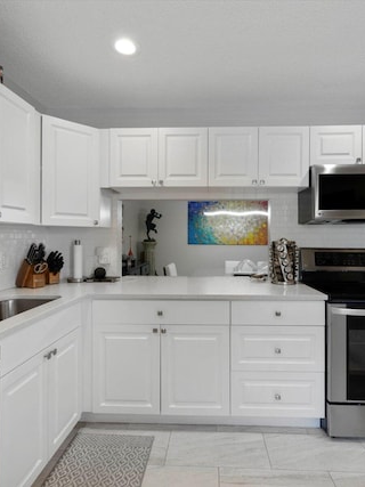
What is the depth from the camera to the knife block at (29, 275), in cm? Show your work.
Edges: (17, 273), (46, 273)
True size across the line of sight ≈ 21.4 cm
Size in the image = 46 − 17 = 29 px
Focal length ≈ 350 px
Distance = focal length × true size ÷ size in the image = 350 × 21.4 ÷ 29 = 258.3 cm
